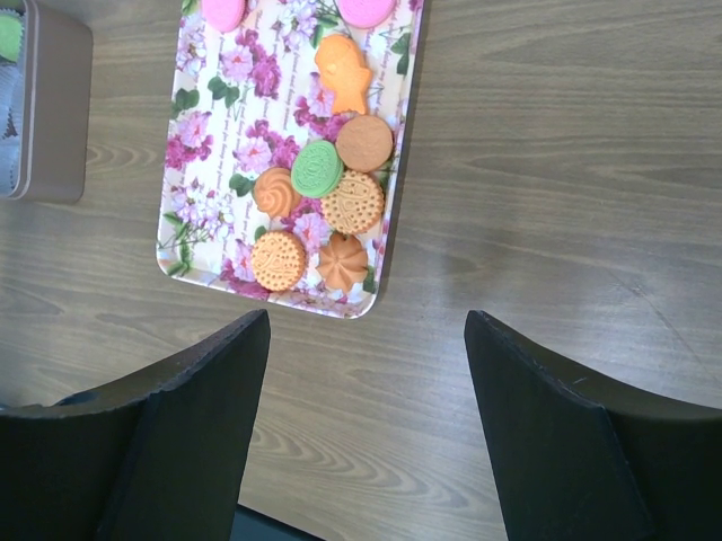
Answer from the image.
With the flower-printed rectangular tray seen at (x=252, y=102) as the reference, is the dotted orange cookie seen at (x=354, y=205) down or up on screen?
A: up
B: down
B: down
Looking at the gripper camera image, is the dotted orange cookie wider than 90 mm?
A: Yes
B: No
B: No
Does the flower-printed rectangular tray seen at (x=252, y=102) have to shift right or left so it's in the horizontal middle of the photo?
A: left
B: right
B: right
